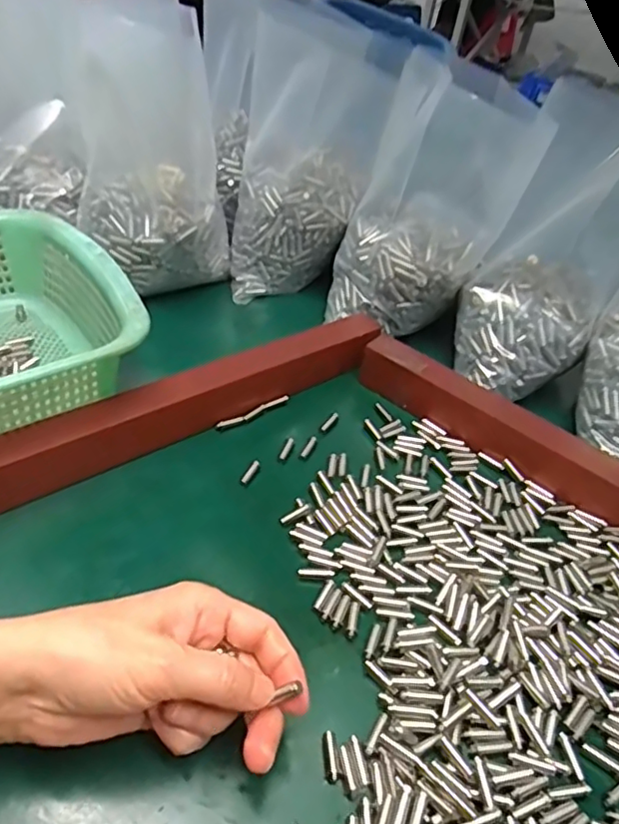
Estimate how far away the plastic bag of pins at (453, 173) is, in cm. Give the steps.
Endpoints: (488, 71), (391, 335)
Actual size ≈ 23.7 cm
Size in the image = √((488 − 391)² + (335 − 71)²) = 281 px
Focal length ≈ 600 px
Distance = focal length × actual size ÷ size in the image = 600 × 23.7 ÷ 281 = 50.6 cm
